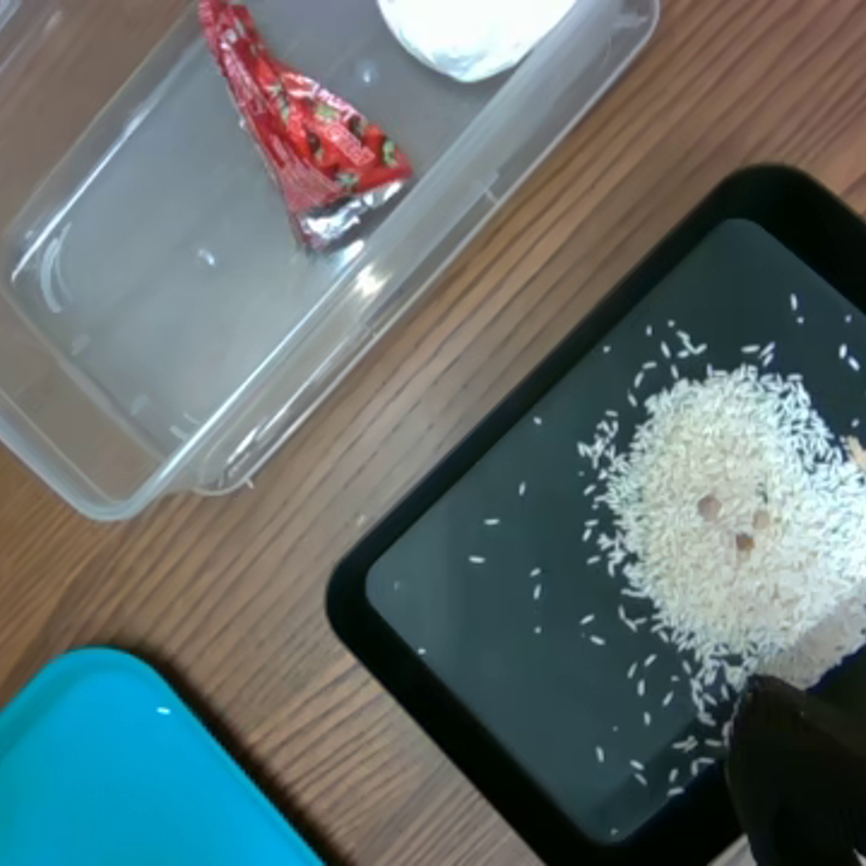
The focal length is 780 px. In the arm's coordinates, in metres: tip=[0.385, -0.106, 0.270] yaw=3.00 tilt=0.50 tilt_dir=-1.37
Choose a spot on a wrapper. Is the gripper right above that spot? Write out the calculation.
Wrapper: pixel (301, 133)
Going straight down, the gripper lands at: (463, 527)
Gap right in the picture ≈ -0.076 m
Gap up in the picture ≈ 0.185 m
Picture right, in the arm's axes = (cos(yaw), sin(yaw)) = (cos(3.00), sin(3.00)) = (-0.990, 0.141)
Picture up, in the arm's axes = (-sin(yaw), cos(yaw)) = (-0.141, -0.990)
Move = gap right * picture right + gap up * picture up = -0.076 * (-0.990, 0.141) + 0.185 * (-0.141, -0.990) = (0.049, -0.194) m
Target = tip + move = (0.385, -0.106) + (0.049, -0.194) = (0.434, -0.300) m
Distance to move = sqrt(0.049^2 + (-0.194)^2) = 0.200 m
Lined up (within 0.02 m)? 0.200 >= 0.02, so no
